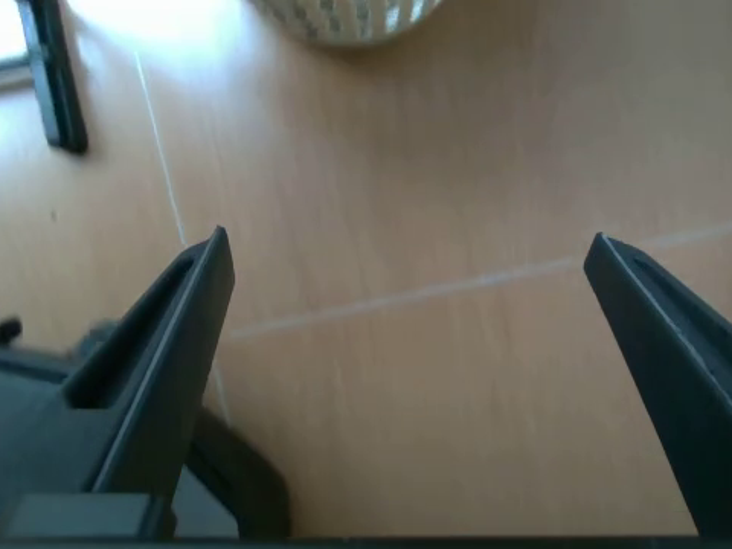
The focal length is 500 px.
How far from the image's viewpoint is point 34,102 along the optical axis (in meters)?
0.647

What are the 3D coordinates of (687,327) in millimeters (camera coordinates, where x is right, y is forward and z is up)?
(95, 144, -16)

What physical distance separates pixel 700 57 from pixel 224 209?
0.626 metres

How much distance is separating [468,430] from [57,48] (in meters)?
0.729

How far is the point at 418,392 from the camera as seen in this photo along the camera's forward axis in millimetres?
658

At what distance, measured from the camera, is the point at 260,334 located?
26.13 inches

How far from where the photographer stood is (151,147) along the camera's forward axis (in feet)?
2.116

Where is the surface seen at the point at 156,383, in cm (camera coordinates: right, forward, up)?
(-5.5, 12.9, -2.9)

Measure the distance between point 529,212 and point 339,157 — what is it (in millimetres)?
252

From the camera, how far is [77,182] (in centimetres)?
65.6

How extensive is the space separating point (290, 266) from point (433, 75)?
0.302 m

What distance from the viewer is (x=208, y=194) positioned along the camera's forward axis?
647mm

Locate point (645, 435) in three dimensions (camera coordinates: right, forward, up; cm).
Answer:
(37.1, 64.2, -21.3)

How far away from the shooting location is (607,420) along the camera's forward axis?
64.1 cm

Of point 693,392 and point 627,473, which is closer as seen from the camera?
point 693,392

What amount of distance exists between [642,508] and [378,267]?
18.69 inches

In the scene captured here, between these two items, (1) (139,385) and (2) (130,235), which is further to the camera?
(2) (130,235)

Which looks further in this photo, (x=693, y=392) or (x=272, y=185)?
(x=272, y=185)

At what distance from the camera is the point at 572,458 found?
2.132ft

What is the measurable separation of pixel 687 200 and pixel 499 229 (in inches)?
9.38

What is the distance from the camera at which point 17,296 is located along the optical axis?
67.9 cm
